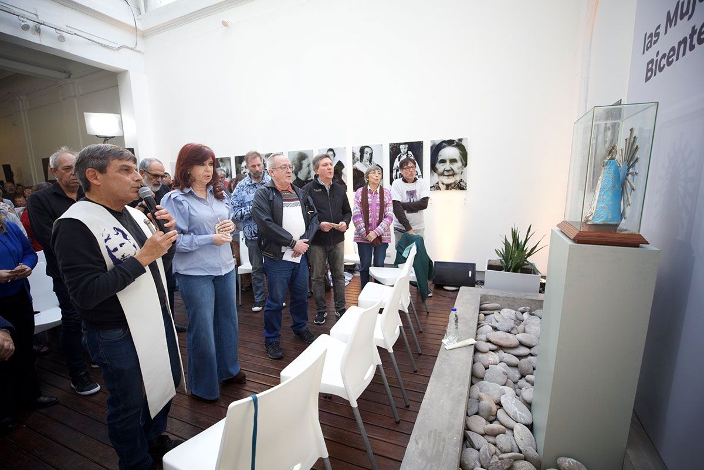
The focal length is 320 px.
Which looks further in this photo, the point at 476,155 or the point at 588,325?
the point at 476,155

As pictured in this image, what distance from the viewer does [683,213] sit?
5.48 ft

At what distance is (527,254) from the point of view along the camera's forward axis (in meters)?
4.05

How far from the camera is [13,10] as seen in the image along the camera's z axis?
569cm

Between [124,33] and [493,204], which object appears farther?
[124,33]

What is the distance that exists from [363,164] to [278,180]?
2.99 meters

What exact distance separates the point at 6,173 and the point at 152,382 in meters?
14.1

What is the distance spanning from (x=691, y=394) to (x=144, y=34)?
1030 cm

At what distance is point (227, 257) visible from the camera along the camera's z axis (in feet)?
7.93

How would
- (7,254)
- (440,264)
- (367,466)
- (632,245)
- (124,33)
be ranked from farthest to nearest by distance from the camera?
(124,33) → (440,264) → (7,254) → (367,466) → (632,245)

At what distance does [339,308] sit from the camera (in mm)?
3857

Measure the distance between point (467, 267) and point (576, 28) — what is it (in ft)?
11.4

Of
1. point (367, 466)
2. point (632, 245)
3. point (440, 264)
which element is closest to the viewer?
point (632, 245)

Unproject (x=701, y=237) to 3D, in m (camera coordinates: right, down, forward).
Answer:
(1.63, 0.01, 1.50)

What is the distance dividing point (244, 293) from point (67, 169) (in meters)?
2.99

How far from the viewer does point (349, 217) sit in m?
3.72

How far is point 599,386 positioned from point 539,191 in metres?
3.72

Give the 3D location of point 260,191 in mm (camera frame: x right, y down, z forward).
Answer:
(-847, -398, 2971)

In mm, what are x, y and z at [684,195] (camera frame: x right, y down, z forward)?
(1720, -202, 1667)

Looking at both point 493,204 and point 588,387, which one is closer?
point 588,387

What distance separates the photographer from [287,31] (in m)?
5.93

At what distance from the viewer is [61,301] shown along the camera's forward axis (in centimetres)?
257

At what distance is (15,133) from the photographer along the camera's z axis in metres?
10.7
